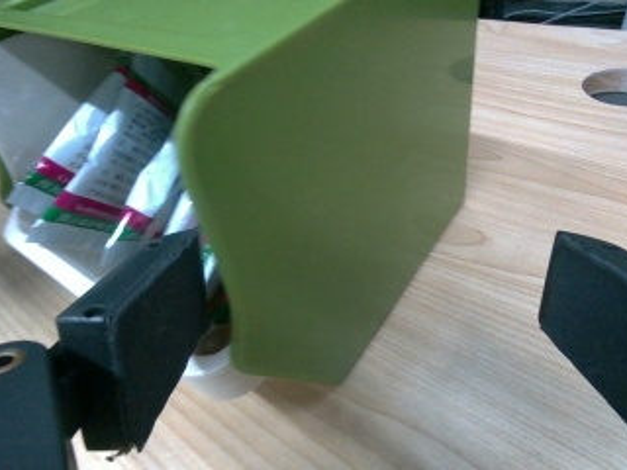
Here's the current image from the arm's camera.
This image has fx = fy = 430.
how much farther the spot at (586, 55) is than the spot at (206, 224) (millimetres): 217
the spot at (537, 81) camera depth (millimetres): 289
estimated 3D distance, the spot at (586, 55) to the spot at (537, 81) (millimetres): 49
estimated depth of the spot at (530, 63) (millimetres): 308
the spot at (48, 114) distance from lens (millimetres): 170
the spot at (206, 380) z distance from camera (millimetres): 99
